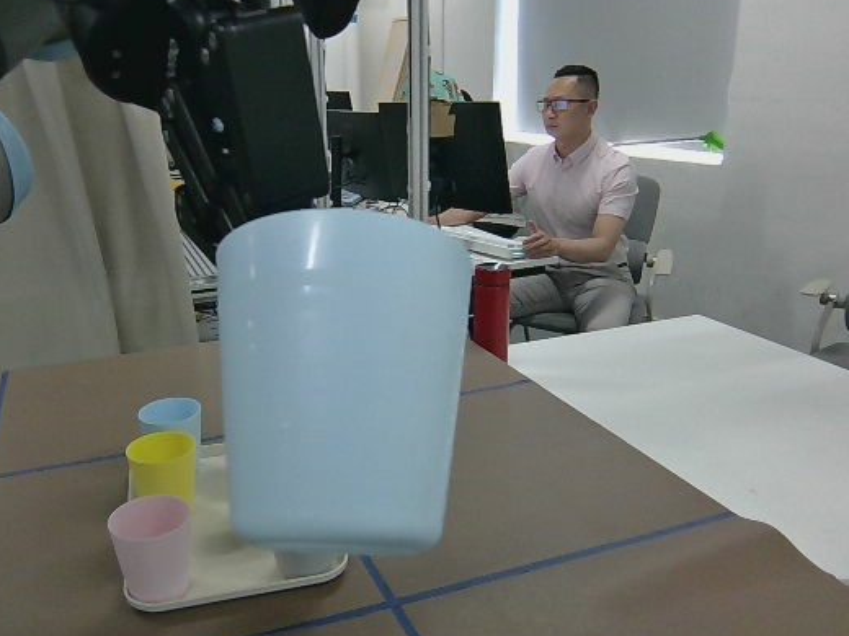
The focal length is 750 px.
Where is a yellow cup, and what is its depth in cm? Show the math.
Pixel: (160, 457)
Opposite edges: (129, 467), (194, 469)
Size in the image = sqrt((194 - 129)^2 + (469 - 467)^2) = 65 px
Real size: about 7.0 cm
Depth = focal length * real size / size in the image = 750 * 7.0 / 65 = 80.8 cm
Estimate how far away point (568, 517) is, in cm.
82.3
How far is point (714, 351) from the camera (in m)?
1.52
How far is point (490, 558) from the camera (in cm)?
76.1
